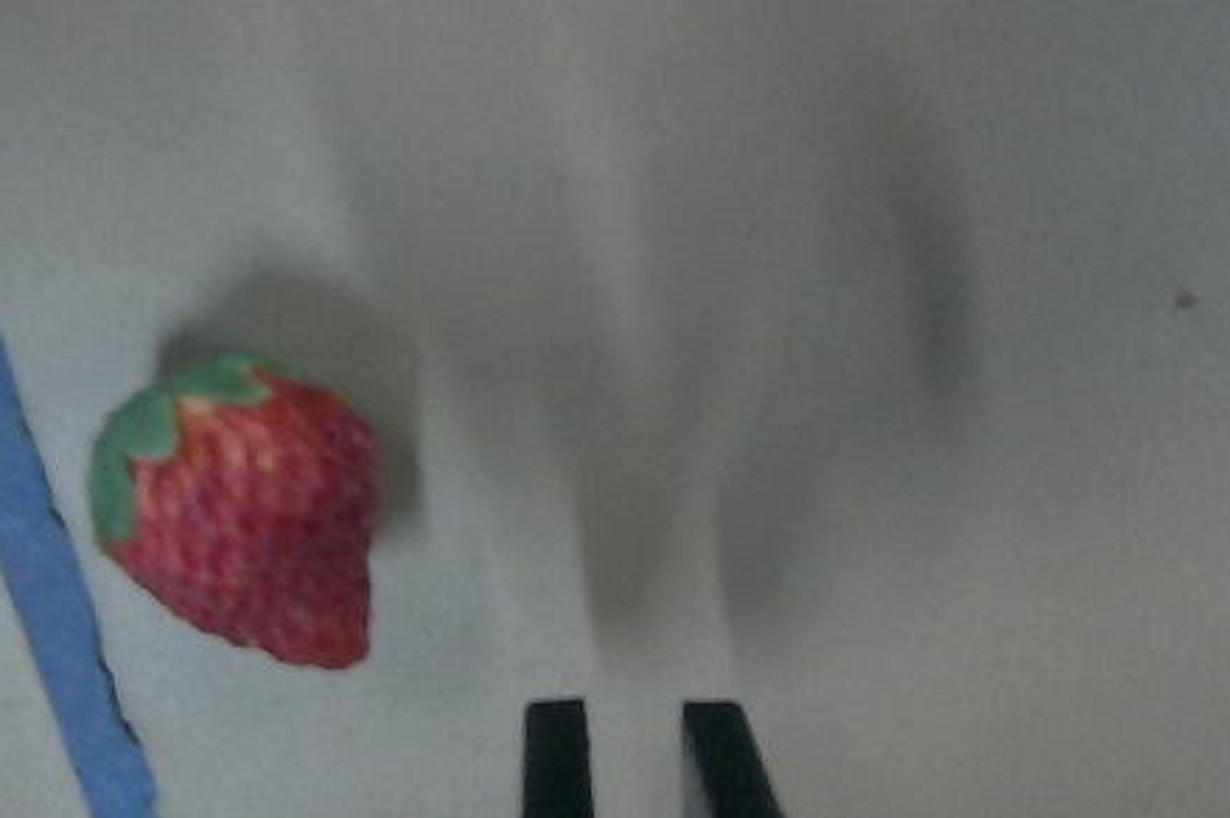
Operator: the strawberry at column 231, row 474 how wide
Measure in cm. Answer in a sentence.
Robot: The strawberry at column 231, row 474 is approximately 3.1 cm in width.
